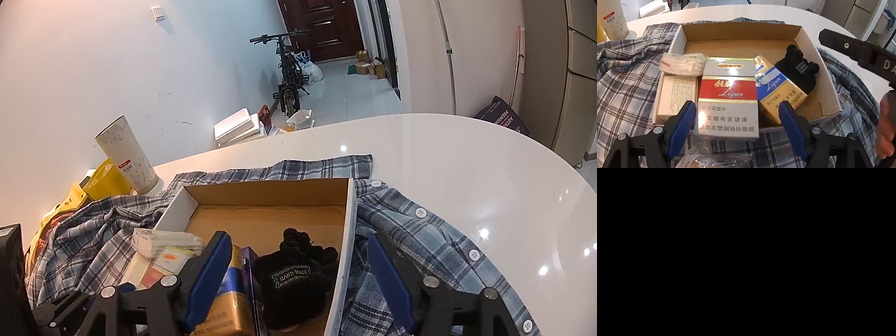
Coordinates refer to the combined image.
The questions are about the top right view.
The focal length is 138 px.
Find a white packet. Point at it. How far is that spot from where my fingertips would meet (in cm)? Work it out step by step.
Where the fingertips would meet: at (737, 101), depth ≈ 13.1 cm
White packet: at (682, 63), depth ≈ 14.5 cm
Forward = object depth - fingertip depth = 14.5 - 13.1 = 1.4 cm
Right of the fingertips ≈ -6.2 cm
Down from the fingertips ≈ -3.8 cm
Straight-line distance = √(forward² + right² + down²) = √(1.4² + (-6.2)² + (-3.8)²) = 7.4 cm
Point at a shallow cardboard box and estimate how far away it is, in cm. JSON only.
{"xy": [742, 31], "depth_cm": 25.5}
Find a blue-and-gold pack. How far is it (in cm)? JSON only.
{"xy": [779, 87], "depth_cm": 15.7}
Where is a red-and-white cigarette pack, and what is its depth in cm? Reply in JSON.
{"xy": [727, 105], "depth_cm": 12.1}
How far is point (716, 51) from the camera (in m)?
0.247
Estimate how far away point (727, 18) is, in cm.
34.6
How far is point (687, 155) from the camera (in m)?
0.105
